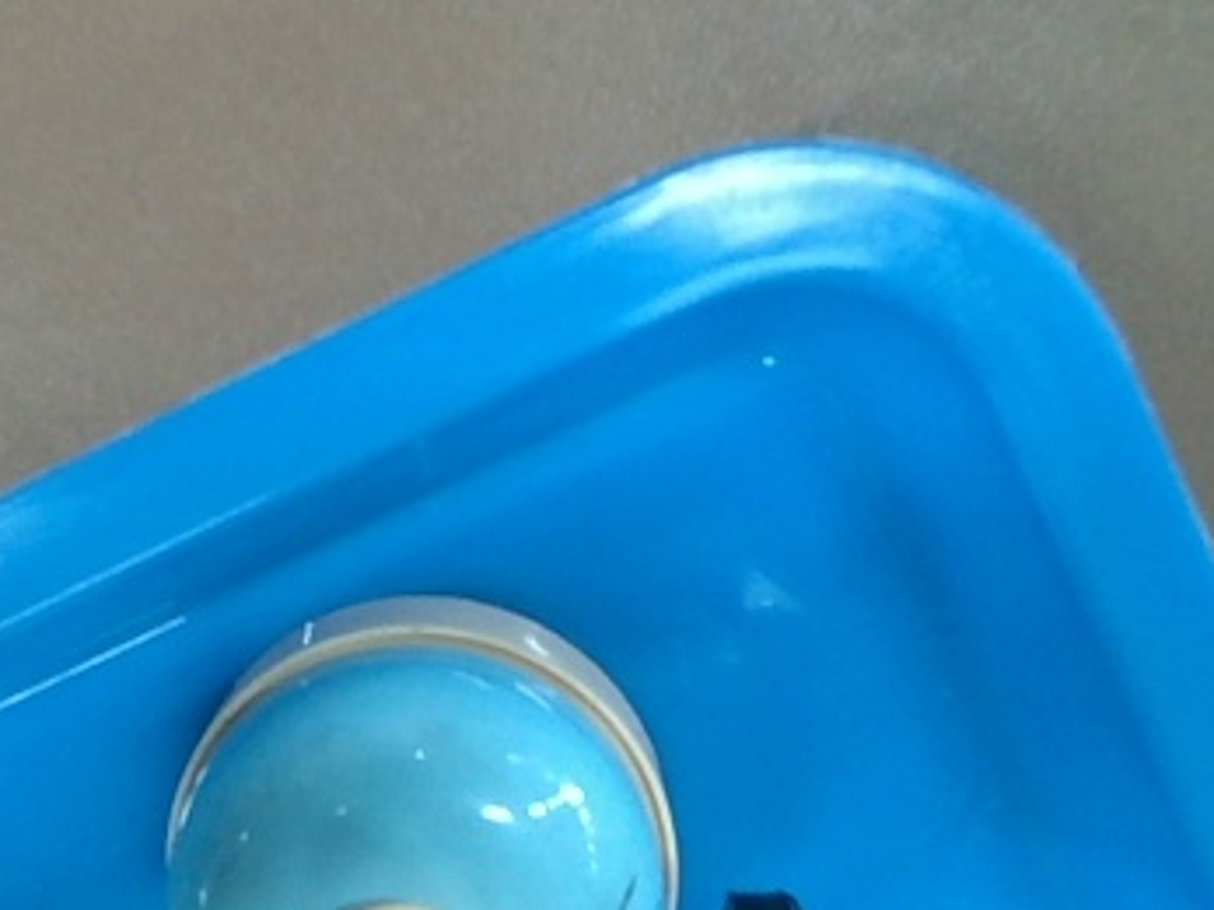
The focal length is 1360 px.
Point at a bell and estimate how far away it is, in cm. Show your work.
Position in the image: (418, 876)
Edges: (169, 876), (676, 876)
Span in the image = 676 - 169 = 507 px
True span ≈ 5.8 cm
Distance = focal length · true span / span in the image = 1360 · 5.8 / 507 = 15.6 cm
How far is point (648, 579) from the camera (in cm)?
17.6
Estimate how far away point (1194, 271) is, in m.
0.168
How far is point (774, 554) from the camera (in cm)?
17.4
